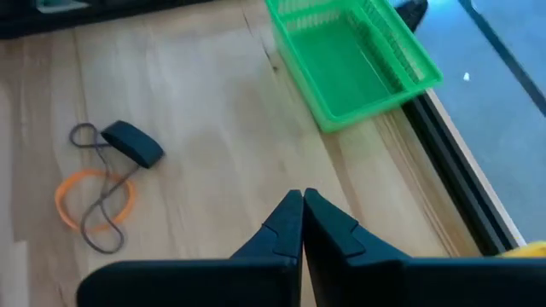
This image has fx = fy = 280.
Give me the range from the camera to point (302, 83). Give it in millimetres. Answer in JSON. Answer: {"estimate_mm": 262}
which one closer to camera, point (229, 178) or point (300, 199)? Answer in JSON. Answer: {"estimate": "point (300, 199)"}
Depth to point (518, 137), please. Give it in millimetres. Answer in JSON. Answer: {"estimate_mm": 1032}
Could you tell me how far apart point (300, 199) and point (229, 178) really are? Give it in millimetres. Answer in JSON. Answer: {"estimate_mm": 168}
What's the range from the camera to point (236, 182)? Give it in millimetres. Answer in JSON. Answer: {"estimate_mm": 252}
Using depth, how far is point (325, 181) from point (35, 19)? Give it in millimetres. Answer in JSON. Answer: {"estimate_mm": 339}
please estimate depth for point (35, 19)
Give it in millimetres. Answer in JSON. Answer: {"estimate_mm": 285}
